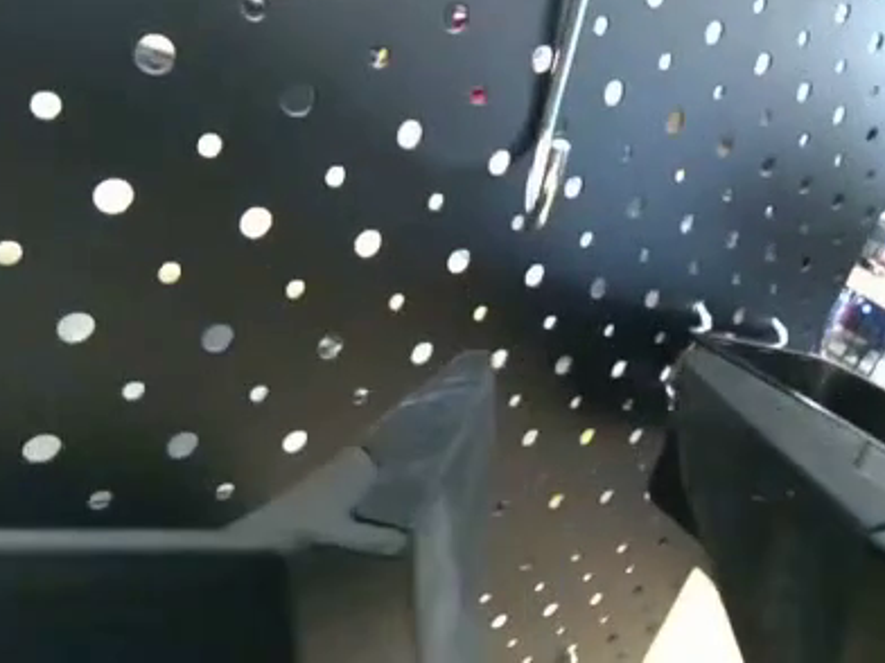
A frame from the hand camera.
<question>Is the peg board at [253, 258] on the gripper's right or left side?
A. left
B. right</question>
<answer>A</answer>
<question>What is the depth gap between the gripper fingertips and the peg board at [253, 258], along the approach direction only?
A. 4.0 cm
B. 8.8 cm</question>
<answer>A</answer>
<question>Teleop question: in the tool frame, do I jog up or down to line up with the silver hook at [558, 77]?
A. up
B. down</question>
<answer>A</answer>
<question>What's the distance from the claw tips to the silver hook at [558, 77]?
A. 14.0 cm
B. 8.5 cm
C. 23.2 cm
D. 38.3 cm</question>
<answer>B</answer>
